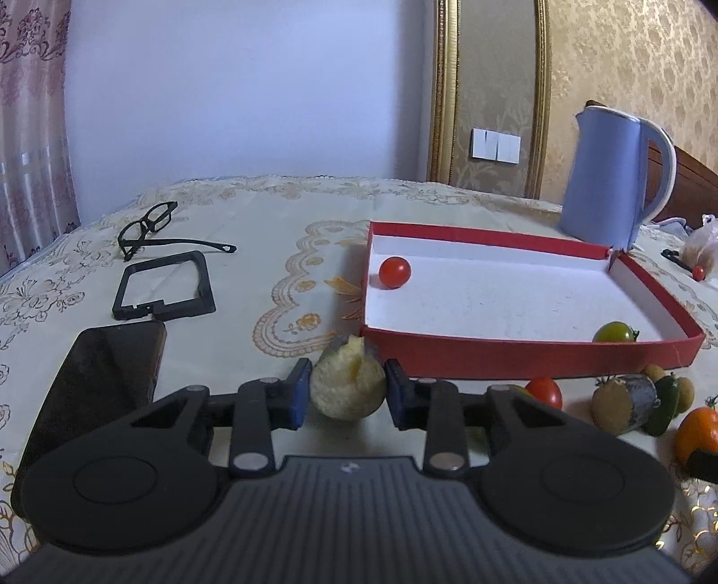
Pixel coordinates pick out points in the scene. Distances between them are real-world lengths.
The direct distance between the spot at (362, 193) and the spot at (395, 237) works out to 0.266 metres.
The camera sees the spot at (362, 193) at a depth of 0.582 metres.
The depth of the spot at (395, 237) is 0.342 metres.
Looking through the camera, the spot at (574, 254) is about 0.331 metres away.
